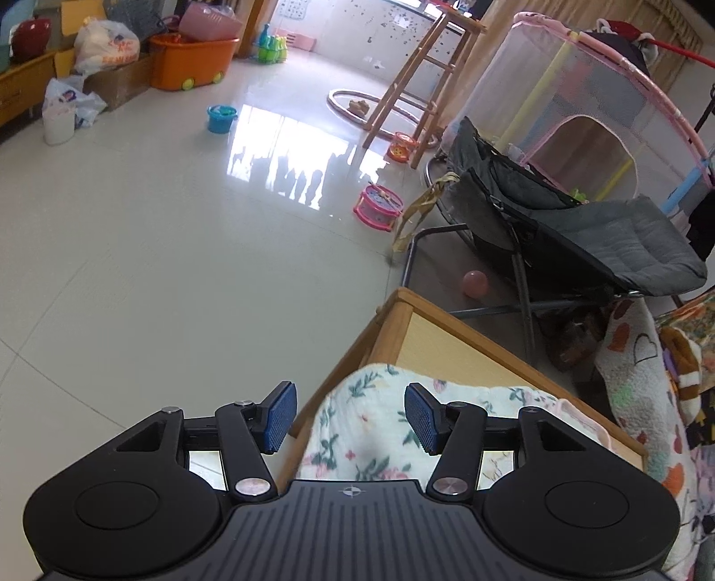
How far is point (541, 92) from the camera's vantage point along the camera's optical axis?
3.045 ft

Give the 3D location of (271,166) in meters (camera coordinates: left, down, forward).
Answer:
(0.333, -0.579, 1.230)

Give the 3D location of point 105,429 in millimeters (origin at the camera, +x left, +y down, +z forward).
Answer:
(495, 237, 498)

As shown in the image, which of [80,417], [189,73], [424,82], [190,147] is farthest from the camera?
[424,82]

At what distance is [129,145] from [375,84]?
2479 mm

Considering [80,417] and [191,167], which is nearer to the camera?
[80,417]

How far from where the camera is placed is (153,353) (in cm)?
64.4

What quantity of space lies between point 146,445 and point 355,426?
18.0 cm

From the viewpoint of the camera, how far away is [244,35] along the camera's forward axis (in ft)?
6.108

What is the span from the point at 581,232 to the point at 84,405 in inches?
57.74

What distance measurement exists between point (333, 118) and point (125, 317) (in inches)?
65.42

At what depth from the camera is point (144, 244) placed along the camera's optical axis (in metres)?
0.796

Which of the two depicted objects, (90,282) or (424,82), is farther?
(424,82)

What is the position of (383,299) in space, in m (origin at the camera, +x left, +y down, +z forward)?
(-0.087, -0.031, 1.003)

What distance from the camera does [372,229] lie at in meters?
1.202

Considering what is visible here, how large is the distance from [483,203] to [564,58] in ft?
2.997

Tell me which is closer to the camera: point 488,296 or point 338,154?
point 488,296

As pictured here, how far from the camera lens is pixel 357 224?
1.189 m

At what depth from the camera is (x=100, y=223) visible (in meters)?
0.768

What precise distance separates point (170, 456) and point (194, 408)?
644 millimetres

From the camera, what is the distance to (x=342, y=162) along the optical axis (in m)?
1.453

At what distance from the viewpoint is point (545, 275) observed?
0.699 metres

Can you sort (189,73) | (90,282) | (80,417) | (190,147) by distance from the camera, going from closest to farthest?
(80,417) < (90,282) < (190,147) < (189,73)
